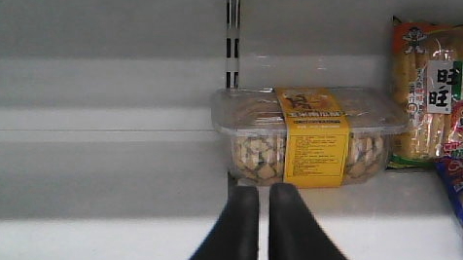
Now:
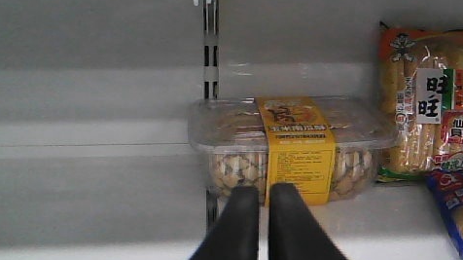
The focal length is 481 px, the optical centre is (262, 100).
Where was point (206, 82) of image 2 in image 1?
[228, 72]
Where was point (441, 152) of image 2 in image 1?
[450, 140]
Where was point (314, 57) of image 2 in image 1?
[330, 50]
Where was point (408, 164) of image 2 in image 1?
[418, 151]
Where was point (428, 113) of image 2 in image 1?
[438, 103]
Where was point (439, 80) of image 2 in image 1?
[449, 72]
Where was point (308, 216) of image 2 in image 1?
on the gripper
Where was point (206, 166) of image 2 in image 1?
[228, 148]
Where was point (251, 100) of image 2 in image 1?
[270, 90]
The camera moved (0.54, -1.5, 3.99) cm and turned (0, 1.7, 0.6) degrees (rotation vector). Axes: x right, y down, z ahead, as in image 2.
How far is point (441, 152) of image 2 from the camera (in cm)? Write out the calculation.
Same point in image 1: (450, 140)
Lens distortion: small
Corrected for the turn = (450, 140) rotated by (0, -1.7, -0.6) degrees = (434, 138)
Parallax in y = 138 - 152 = -14 px
Pixels from centre = 138 - 100 = 38 px
Depth = (focal length × move down - pixels from centre × move ahead) / parallax = (481 × (-1.5) - 38 × 3.99) / (-14) = (-721.5 - 151.62) / (-14) = -873.12 / (-14) = 62.4 cm
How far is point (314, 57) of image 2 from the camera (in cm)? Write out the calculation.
Same point in image 1: (330, 50)
Lens distortion: small
Corrected for the turn = (330, 50) rotated by (0, -1.7, -0.6) degrees = (315, 50)
Parallax in y = 50 - 57 = -7 px, too small to triangulate
Estimated depth ≈ 65.0 cm
